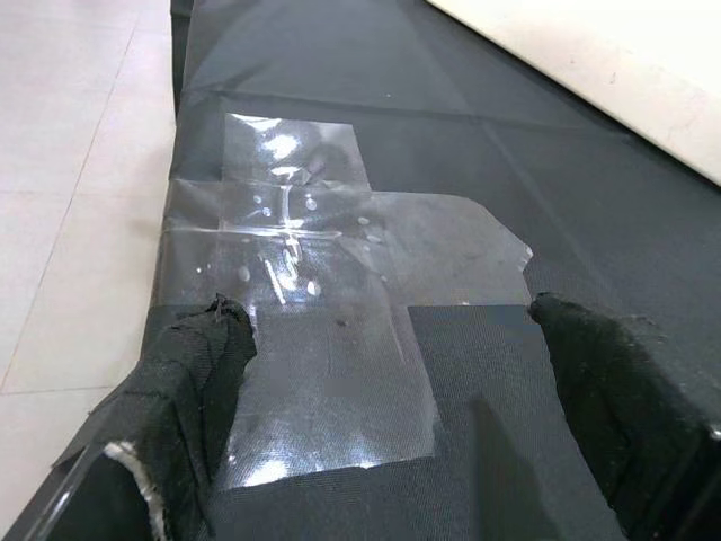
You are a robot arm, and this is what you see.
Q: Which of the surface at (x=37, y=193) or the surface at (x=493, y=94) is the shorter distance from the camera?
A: The surface at (x=493, y=94).
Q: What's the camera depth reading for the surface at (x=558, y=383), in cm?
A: About 9.5 centimetres.
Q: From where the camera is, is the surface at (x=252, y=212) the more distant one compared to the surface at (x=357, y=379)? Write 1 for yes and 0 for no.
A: 1
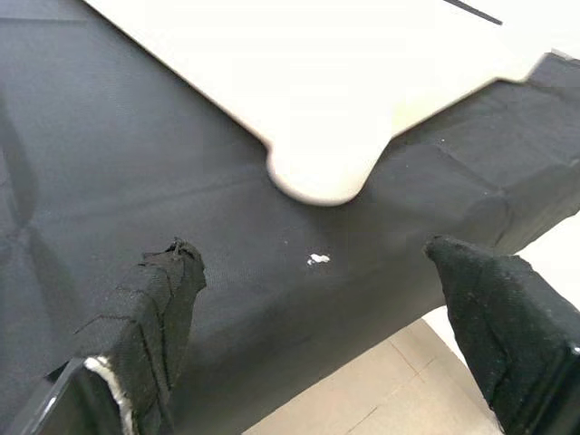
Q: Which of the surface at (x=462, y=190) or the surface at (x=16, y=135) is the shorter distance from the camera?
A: The surface at (x=16, y=135).
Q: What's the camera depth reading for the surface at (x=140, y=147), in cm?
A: About 20.1 centimetres.
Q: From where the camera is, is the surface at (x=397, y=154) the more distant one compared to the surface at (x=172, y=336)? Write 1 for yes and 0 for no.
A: 1
